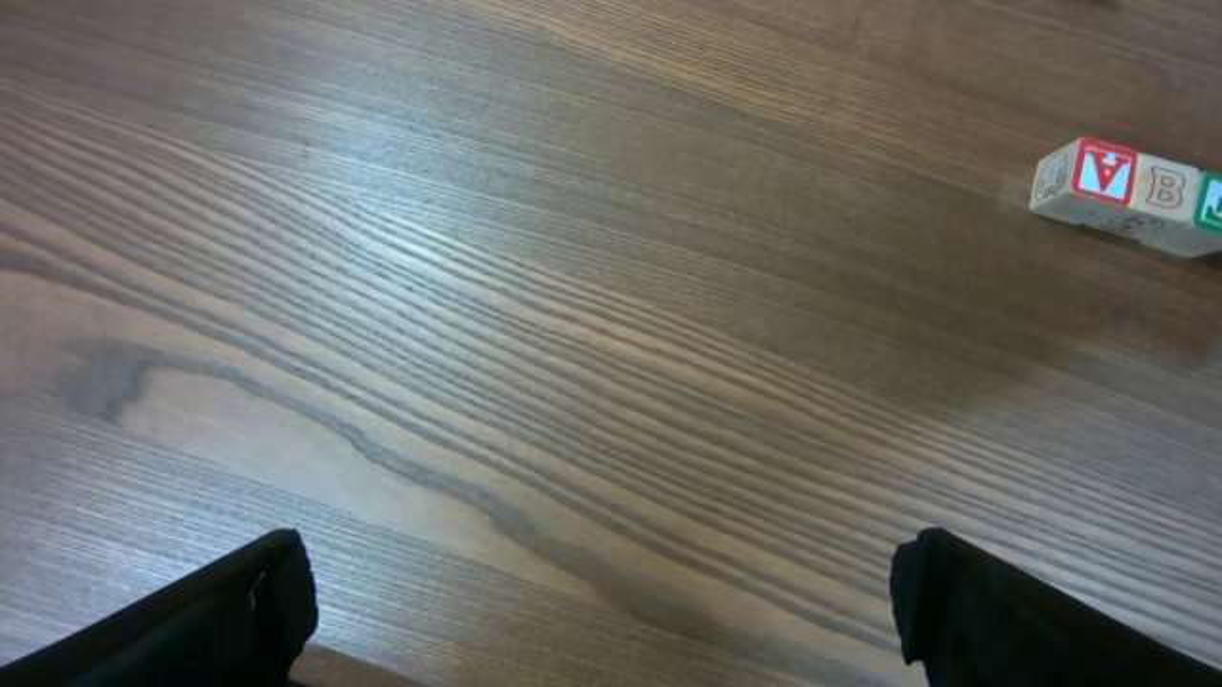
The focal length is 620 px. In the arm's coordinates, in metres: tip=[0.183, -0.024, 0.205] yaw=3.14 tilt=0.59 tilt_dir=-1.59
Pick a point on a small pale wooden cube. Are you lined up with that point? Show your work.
Small pale wooden cube: pixel (1089, 172)
Going straight down, the gripper lands at: (606, 469)
Offset right in the image: about 0.236 m
Offset up in the image: about 0.146 m
Image right, in the arm's axes = (cos(yaw), sin(yaw)) = (cos(3.14), sin(3.14)) = (-1.000, 0.002)
Image up, in the arm's axes = (-sin(yaw), cos(yaw)) = (-0.002, -1.000)
Move = offset right * image right + offset up * image up = 0.236 * (-1.000, 0.002) + 0.146 * (-0.002, -1.000) = (-0.236, -0.146) m
Target = tip + move = (0.183, -0.024) + (-0.236, -0.146) = (-0.053, -0.170) m
Length of the move = sqrt((-0.236)^2 + (-0.146)^2) = 0.278 m
Lined up (within 0.02 m)? 0.278 >= 0.02, so no
